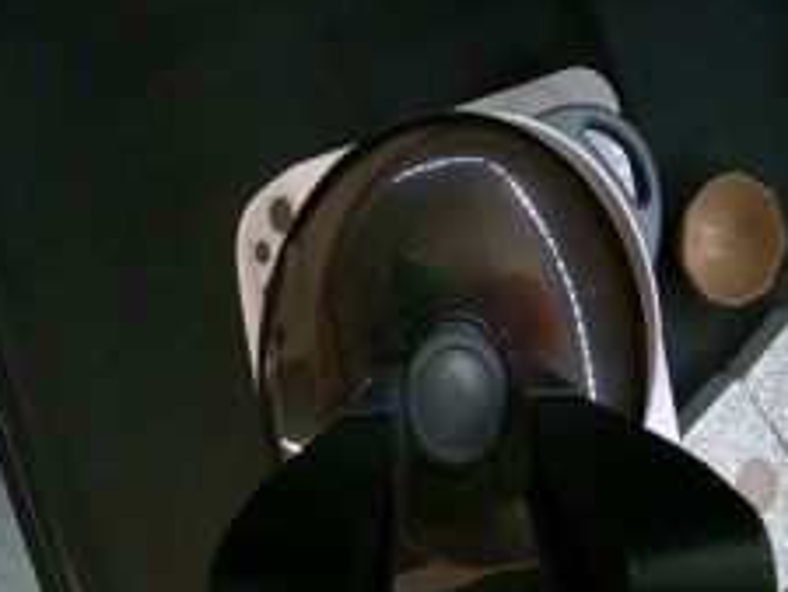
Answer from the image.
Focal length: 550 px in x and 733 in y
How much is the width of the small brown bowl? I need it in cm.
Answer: 4 centimetres.
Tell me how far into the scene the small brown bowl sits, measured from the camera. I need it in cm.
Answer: 26 centimetres.
